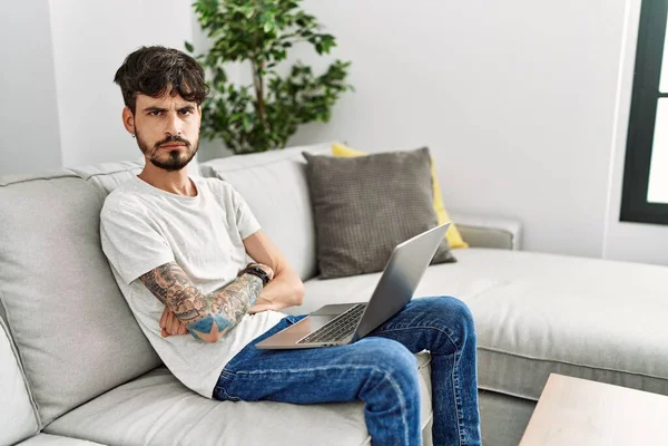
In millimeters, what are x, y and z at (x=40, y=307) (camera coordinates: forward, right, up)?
(1333, -613, -176)

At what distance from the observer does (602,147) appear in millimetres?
2641

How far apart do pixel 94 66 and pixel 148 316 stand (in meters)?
0.95

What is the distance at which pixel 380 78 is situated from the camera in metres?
3.02

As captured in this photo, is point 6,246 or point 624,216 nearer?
point 6,246

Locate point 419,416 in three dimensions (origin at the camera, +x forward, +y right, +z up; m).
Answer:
(1.27, 0.17, -0.38)

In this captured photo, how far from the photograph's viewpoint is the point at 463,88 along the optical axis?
2.86m

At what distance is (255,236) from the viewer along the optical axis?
1720 mm

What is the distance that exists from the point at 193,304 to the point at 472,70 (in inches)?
76.3

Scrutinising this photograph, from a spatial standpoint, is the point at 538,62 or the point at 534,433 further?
the point at 538,62

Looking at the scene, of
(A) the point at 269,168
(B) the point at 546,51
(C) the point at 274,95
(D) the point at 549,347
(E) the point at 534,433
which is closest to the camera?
(E) the point at 534,433

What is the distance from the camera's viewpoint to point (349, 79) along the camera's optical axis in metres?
3.09

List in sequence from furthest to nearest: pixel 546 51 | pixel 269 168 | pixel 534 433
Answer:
pixel 546 51 > pixel 269 168 > pixel 534 433

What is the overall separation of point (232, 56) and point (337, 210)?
2.95 feet

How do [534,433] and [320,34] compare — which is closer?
[534,433]

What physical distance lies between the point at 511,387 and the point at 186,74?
1.20 m

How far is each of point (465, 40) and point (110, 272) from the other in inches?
77.1

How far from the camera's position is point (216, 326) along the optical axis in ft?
4.45

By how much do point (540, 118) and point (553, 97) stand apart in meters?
0.10

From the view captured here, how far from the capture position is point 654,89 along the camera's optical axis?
2641 mm

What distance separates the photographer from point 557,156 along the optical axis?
2727 mm

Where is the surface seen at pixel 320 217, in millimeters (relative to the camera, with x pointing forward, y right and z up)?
(2295, -50, 18)

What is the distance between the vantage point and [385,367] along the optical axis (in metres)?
1.26
